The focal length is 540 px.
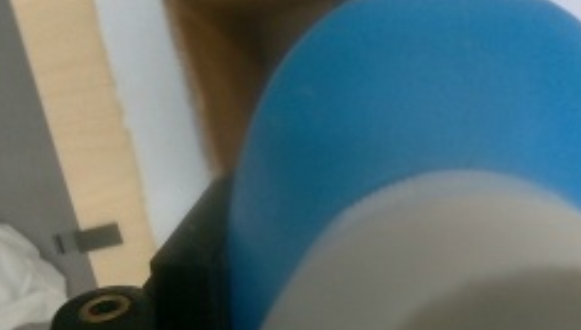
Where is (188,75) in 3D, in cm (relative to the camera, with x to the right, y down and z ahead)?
(-5.2, -4.7, 29.2)

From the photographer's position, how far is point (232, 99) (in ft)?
1.14

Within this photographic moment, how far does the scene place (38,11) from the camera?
1.667 ft

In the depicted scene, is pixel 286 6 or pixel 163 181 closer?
pixel 286 6

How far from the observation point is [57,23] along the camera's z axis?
505mm

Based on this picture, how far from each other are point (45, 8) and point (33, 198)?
882mm

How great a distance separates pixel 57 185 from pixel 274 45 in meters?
0.98

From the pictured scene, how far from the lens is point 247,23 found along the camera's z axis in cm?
41.5

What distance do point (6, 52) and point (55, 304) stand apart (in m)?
0.56

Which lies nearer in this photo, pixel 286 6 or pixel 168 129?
pixel 286 6

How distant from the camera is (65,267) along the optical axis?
128.8cm

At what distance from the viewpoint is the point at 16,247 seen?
4.217ft

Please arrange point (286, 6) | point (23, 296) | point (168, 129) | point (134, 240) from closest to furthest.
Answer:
1. point (286, 6)
2. point (168, 129)
3. point (134, 240)
4. point (23, 296)

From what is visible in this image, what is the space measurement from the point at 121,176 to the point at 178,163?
2.52 inches

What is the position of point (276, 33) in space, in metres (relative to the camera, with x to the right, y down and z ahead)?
(-0.009, -0.105, 0.436)

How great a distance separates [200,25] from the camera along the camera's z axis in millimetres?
320

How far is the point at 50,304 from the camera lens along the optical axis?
128.1 centimetres

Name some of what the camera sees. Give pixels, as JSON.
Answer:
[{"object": "bottle", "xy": [444, 126]}]
